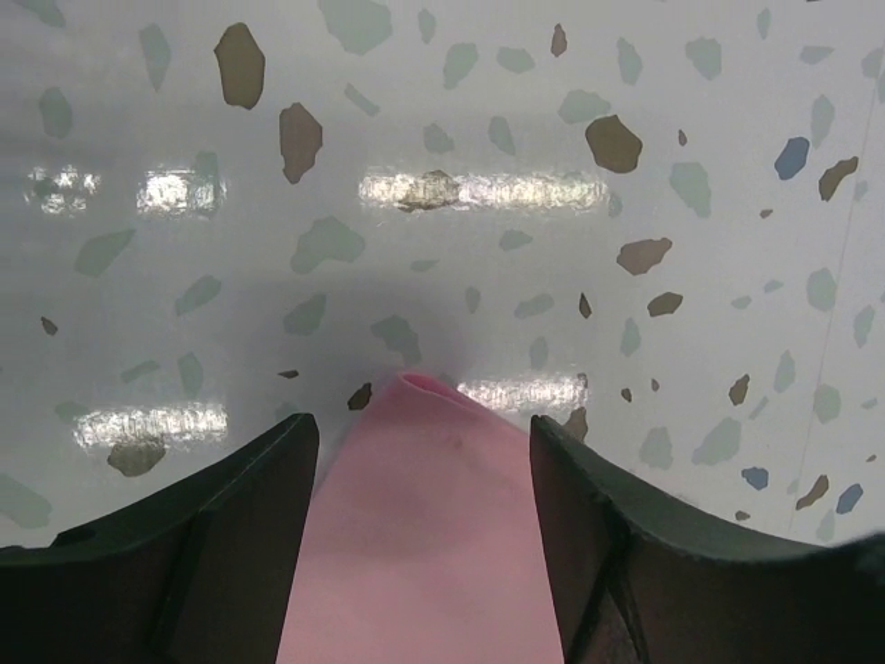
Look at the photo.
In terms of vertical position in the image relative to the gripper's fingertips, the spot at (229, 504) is further down.
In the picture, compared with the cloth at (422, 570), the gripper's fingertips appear higher.
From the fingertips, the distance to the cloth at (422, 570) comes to 7.5 centimetres.
